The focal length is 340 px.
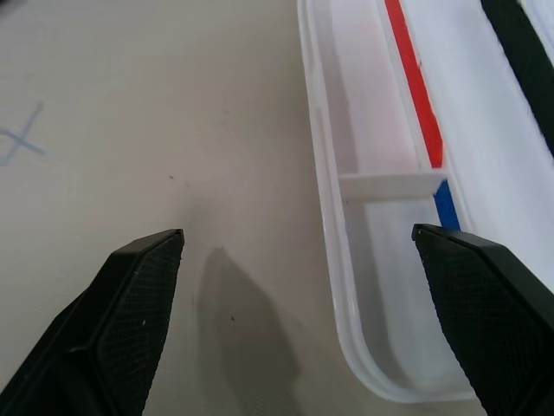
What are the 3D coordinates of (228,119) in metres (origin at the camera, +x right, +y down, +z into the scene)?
(-0.018, -0.036, 0.138)

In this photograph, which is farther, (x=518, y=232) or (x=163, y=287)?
(x=518, y=232)

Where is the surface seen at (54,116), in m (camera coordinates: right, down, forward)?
(-0.095, -0.040, 0.147)

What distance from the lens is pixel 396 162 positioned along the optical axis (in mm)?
130

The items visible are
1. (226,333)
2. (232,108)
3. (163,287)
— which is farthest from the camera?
(232,108)

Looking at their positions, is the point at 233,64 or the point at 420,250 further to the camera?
the point at 233,64

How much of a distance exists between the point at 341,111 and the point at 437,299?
0.085 m

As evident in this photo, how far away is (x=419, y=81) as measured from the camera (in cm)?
13.6

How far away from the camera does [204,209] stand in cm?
12.2

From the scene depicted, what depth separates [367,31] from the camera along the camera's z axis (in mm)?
160

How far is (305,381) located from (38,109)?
156 mm

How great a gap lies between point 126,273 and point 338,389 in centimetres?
6.9

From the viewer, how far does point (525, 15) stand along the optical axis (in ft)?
0.433

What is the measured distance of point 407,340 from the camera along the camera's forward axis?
104mm

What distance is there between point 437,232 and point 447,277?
0.012 m

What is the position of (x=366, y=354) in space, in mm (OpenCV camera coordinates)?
(25, 39, 89)

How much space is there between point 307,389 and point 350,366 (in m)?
0.016

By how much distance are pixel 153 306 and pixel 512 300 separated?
72 millimetres

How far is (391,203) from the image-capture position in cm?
11.9

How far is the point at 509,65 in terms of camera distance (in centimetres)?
12.8

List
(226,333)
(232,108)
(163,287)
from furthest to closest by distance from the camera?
1. (232,108)
2. (226,333)
3. (163,287)

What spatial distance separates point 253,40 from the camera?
0.158 meters

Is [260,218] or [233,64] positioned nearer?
[260,218]
